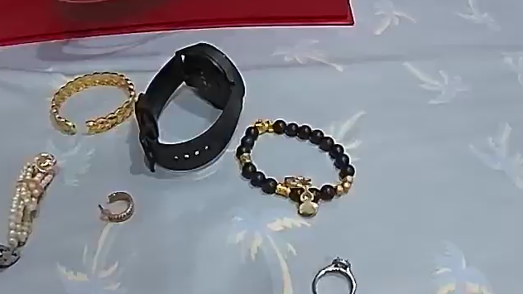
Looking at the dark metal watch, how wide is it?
Maybe 7.7 centimetres.
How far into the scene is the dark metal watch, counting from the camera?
About 30.9 centimetres from the camera.
